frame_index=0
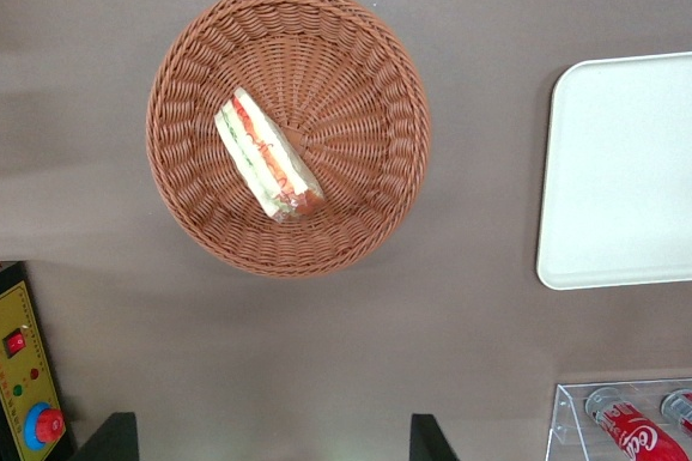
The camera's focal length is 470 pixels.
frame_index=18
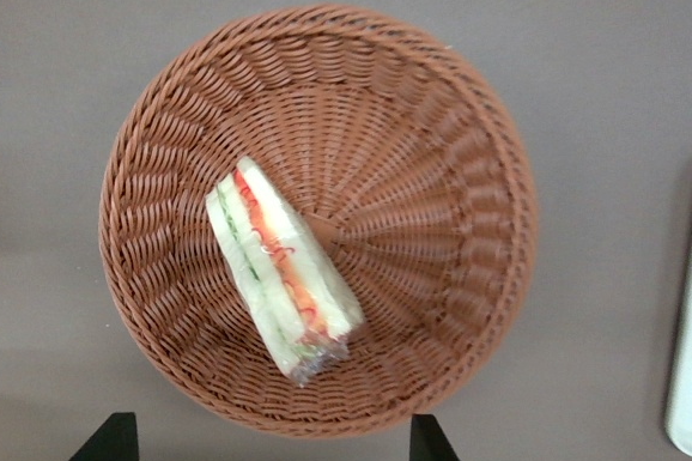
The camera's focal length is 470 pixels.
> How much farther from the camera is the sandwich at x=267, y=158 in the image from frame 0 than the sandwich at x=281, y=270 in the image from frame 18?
6.7 inches
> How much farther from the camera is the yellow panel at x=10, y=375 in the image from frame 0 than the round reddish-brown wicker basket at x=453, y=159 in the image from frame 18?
8.4 inches
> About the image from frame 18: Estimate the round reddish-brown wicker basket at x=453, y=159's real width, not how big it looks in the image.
11.4 inches
